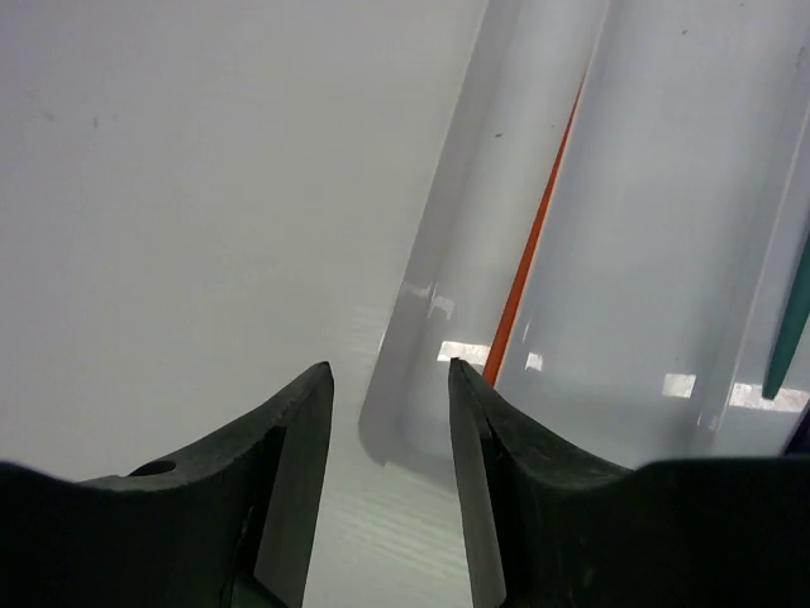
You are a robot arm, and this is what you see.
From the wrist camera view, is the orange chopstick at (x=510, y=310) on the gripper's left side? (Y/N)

N

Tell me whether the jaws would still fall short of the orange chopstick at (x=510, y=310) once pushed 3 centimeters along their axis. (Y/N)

Y

